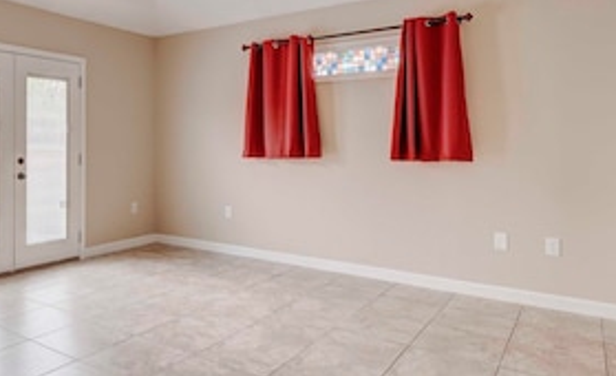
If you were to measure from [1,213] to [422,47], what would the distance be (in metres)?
4.00

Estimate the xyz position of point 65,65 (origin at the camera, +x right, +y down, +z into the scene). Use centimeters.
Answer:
(-252, -126, 476)

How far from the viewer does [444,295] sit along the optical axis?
4.53m

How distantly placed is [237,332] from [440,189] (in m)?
2.23

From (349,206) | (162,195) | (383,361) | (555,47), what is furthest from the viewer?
(162,195)

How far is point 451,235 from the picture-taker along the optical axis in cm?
461

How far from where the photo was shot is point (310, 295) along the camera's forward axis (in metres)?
4.29

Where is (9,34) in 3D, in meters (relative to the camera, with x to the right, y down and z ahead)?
(-2.79, -1.43, 4.20)

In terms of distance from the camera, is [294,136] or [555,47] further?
[294,136]

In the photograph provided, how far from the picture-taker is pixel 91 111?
5.14 m

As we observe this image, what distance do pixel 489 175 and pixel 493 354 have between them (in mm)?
1614

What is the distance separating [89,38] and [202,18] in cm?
124

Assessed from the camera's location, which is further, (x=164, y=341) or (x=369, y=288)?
(x=369, y=288)

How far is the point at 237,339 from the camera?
322 centimetres

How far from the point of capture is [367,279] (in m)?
4.85

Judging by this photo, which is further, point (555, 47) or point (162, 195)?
point (162, 195)

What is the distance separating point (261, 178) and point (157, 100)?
1.76m

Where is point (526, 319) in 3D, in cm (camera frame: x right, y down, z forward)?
(145, 92, 402)

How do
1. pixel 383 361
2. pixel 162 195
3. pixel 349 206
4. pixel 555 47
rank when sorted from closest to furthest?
pixel 383 361
pixel 555 47
pixel 349 206
pixel 162 195

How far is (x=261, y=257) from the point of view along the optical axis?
5.44 metres

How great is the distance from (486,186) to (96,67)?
3.98 m

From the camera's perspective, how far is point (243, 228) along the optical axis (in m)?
5.53

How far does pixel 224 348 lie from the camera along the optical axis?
3062mm
